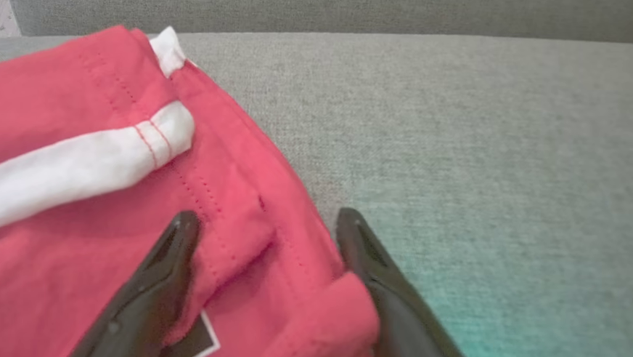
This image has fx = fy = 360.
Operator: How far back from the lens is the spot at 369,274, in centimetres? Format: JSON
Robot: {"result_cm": 8}
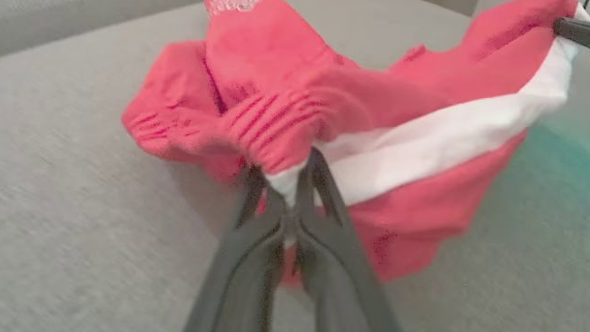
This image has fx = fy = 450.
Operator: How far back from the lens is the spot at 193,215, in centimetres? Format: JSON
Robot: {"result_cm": 21}
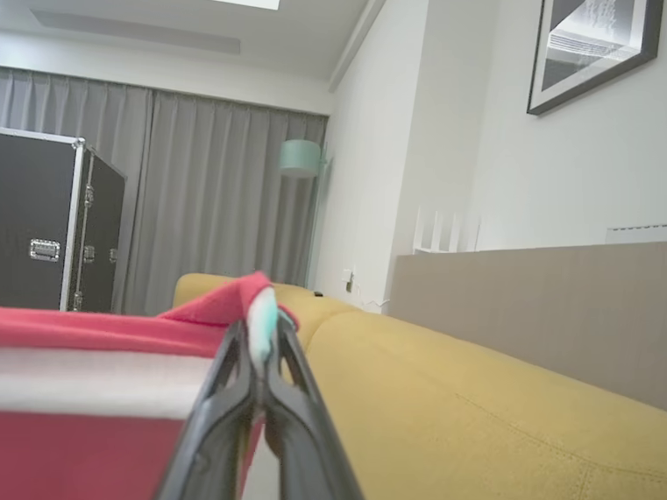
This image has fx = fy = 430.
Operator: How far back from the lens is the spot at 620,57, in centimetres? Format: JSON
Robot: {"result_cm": 115}
